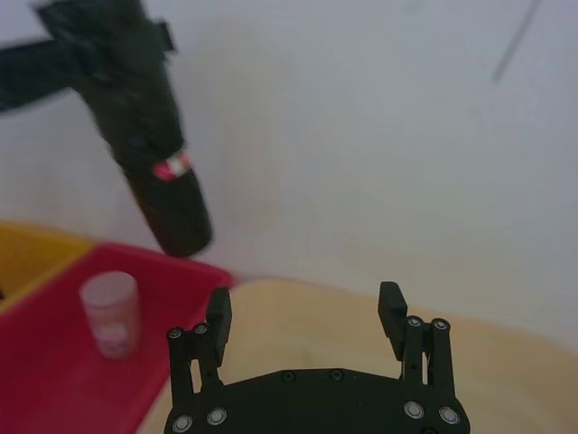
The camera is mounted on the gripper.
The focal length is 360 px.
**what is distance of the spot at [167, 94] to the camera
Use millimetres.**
187 mm

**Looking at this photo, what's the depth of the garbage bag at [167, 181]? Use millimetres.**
211 mm

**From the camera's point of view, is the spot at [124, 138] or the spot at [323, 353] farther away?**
the spot at [323, 353]

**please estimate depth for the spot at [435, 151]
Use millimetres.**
301 mm

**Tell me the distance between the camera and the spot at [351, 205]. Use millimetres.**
345 mm

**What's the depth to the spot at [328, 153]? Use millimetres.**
328 mm

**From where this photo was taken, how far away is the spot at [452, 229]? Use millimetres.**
328 mm

